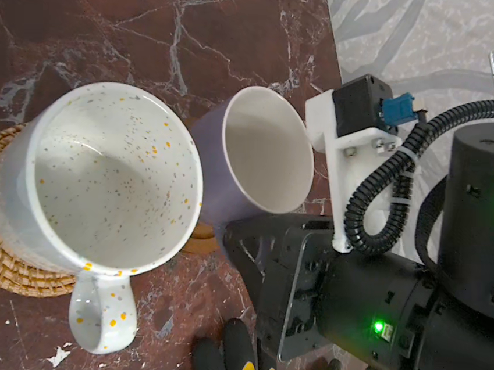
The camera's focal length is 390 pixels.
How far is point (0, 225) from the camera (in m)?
0.205
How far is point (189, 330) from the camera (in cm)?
32.3
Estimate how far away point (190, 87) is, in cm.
35.7
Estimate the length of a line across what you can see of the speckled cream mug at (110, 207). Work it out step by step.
True size ≈ 8.5 cm
Edge pixels: (39, 115), (156, 266)
Size in pixels = √((156 - 39)² + (266 - 115)²) = 191 px
